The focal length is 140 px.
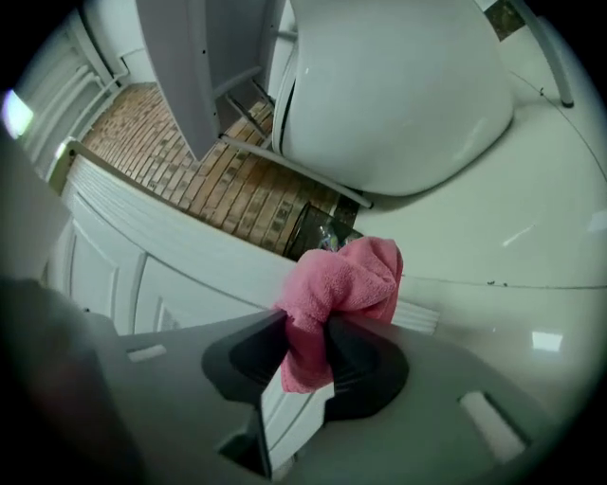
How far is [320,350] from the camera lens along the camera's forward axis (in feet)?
0.296

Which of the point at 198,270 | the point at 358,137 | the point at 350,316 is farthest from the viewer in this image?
the point at 358,137

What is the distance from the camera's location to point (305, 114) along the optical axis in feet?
0.720

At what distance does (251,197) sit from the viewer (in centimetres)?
59.8

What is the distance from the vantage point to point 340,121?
8.54 inches

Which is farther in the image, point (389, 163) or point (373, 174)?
point (373, 174)

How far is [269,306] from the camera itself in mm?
121

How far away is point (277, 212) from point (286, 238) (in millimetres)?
122

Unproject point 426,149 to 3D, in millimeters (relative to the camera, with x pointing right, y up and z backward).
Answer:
(242, 184, -205)

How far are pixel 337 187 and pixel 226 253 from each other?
52.0 cm

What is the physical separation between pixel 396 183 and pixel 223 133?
685 mm

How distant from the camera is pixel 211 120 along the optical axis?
365mm

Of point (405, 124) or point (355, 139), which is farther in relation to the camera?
point (355, 139)

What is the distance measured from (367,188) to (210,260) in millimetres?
442

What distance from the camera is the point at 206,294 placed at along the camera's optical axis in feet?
0.359

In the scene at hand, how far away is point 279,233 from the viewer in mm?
617

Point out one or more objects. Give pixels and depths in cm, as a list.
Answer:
- pink cloth (342, 290): 9.2 cm

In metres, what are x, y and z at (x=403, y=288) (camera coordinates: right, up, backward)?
(0.233, -0.113, -0.292)
